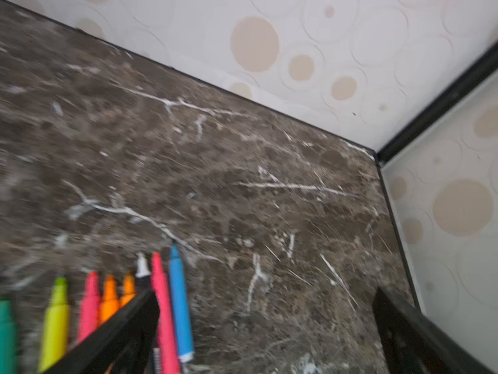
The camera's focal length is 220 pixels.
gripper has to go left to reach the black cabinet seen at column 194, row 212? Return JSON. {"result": null}
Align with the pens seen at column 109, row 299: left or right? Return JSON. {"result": "left"}
